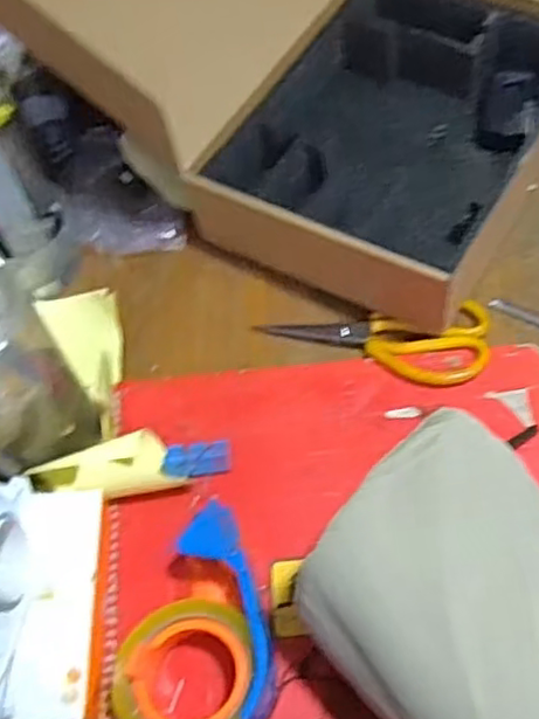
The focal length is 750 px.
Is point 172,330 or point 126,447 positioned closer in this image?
point 126,447

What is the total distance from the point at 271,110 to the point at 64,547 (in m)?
0.439

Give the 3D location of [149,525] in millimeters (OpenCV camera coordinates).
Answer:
(-94, 138, 616)

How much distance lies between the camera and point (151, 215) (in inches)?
30.16

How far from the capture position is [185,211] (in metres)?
0.727

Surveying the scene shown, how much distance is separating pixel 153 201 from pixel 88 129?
0.381 feet

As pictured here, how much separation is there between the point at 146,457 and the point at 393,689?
28.4 cm

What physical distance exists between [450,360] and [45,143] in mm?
458

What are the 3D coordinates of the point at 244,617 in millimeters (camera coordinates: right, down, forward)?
(-14, 176, 497)

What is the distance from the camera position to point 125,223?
0.757 meters

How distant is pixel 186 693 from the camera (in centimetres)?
52.9

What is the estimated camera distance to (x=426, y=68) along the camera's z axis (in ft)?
2.604

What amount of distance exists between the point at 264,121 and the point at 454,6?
0.237 meters

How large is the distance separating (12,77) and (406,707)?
0.598 meters

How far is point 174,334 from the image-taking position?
28.06 inches

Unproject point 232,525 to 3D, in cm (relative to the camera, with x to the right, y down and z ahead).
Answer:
(-2.4, 12.0, 52.9)

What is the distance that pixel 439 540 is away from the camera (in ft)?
1.416

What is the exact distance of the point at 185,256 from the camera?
74.2cm

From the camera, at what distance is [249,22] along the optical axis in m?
0.725
